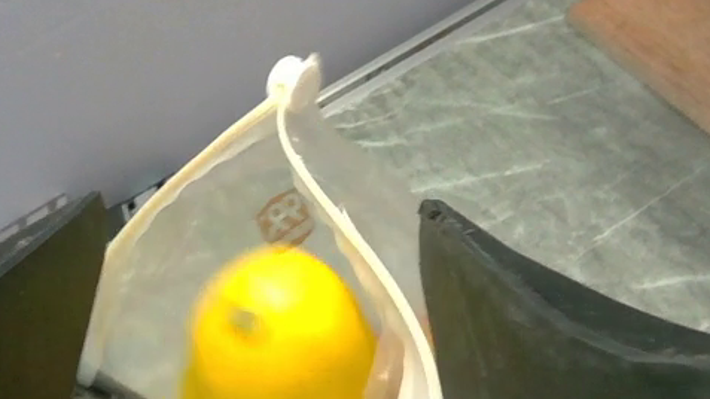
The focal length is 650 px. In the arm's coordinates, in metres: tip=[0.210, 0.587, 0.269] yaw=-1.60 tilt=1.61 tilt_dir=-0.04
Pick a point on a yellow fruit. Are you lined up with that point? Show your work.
Yellow fruit: at (283, 343)
Spot straight below the gripper: (303, 274)
Offset right in the image ~ -0.006 m
Offset up in the image ~ -0.018 m
Image right, in the arm's axes = (cos(yaw), sin(yaw)) = (cos(-1.60), sin(-1.60)) = (-0.029, -1.000)
Image up, in the arm's axes = (-sin(yaw), cos(yaw)) = (1.000, -0.029)
Move = offset right * image right + offset up * image up = -0.006 * (-0.029, -1.000) + (-0.018) * (1.000, -0.029) = (-0.018, 0.007) m
New position = tip + move = (0.210, 0.587) + (-0.018, 0.007) = (0.192, 0.594) m
Distance to move = sqrt((-0.018)**2 + 0.007**2) = 0.019 m
Lined up (within 0.02 m)? 0.019 < 0.02, so yes
